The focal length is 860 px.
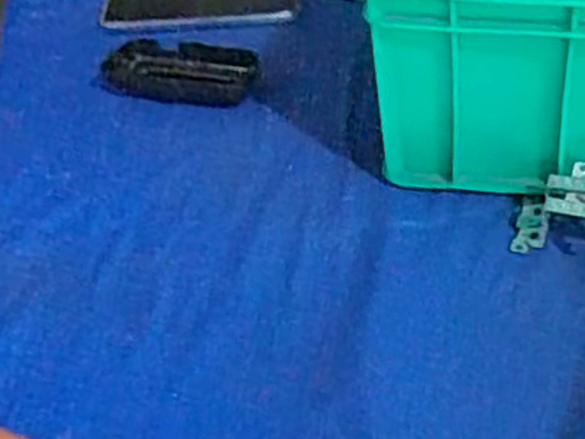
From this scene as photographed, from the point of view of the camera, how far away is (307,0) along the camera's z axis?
776 millimetres

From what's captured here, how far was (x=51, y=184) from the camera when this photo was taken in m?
0.61

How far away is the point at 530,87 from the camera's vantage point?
0.50 metres

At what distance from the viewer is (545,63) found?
1.576 feet

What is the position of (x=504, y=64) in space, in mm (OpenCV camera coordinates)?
(124, -90, 489)

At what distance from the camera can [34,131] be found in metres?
0.65

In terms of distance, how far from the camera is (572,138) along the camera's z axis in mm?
510

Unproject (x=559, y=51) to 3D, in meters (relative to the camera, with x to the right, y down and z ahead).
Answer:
(0.152, -0.096, 0.471)

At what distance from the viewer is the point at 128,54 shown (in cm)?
71.0

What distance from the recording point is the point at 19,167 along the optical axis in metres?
0.62

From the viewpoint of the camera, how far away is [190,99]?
2.196 feet
